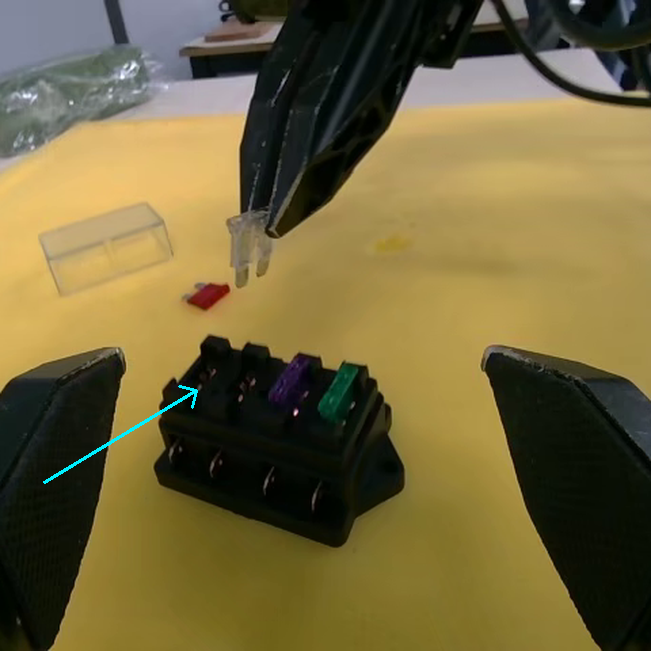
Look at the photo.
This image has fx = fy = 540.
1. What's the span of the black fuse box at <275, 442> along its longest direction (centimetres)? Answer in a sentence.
The span of the black fuse box at <275, 442> along its longest direction is 7.5cm.
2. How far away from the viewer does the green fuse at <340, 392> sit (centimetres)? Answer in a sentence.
Relative to the camera, the green fuse at <340, 392> sits at a depth of 14.9cm.
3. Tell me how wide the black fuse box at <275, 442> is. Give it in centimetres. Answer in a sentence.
The breadth of the black fuse box at <275, 442> is about 5.0cm.
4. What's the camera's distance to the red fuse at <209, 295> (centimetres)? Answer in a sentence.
Seen from the camera, the red fuse at <209, 295> lies at a depth of 26.1cm.
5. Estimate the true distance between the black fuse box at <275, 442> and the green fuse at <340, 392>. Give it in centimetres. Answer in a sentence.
A straight line from the black fuse box at <275, 442> to the green fuse at <340, 392> would be 2.3cm long.
